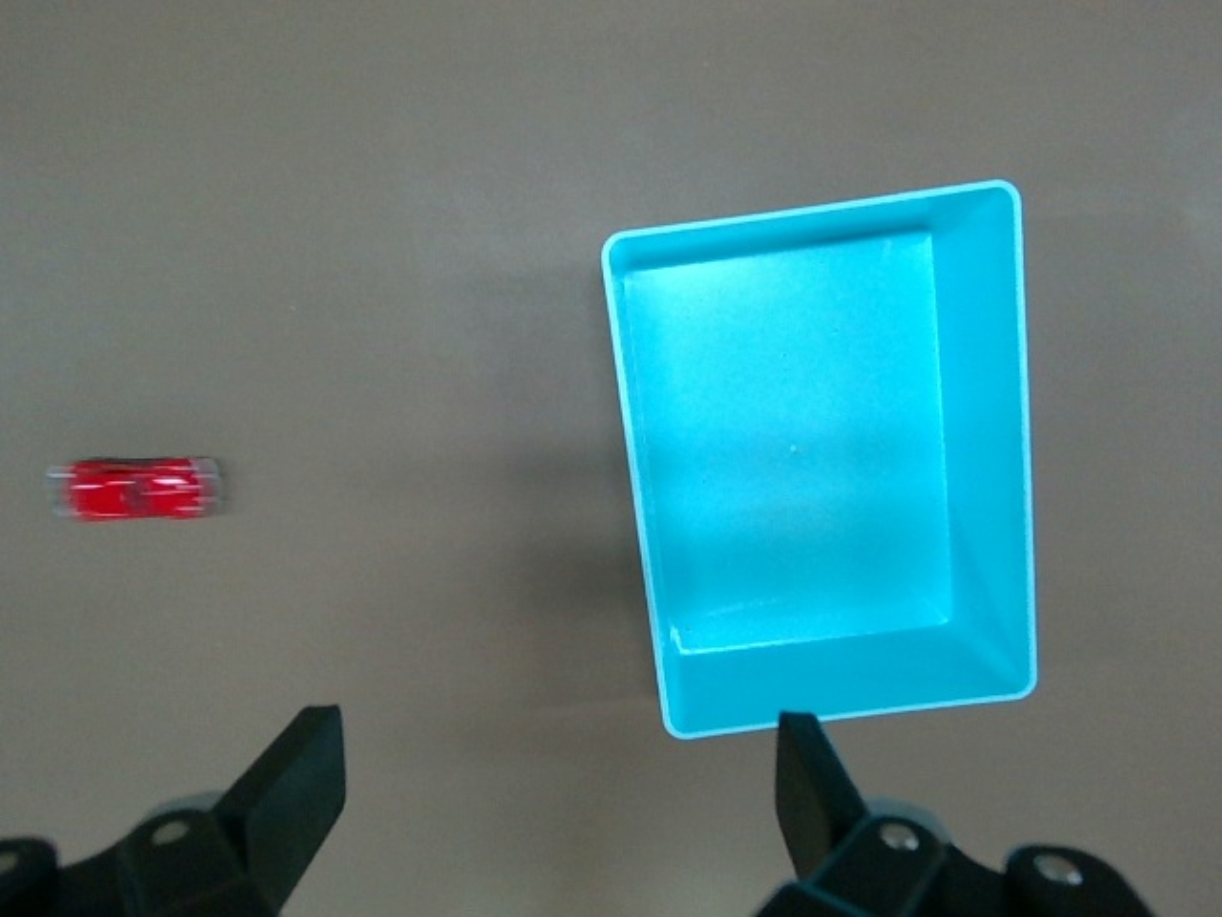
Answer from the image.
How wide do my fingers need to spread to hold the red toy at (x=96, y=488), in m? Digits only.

0.042

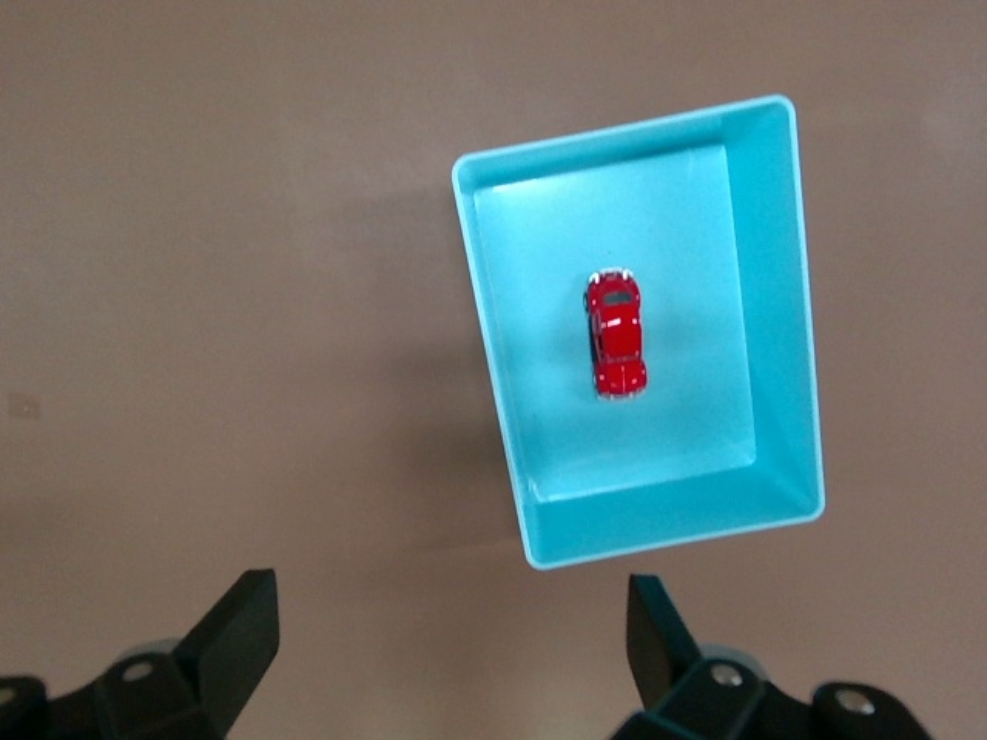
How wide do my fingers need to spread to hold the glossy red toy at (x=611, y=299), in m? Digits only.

0.042

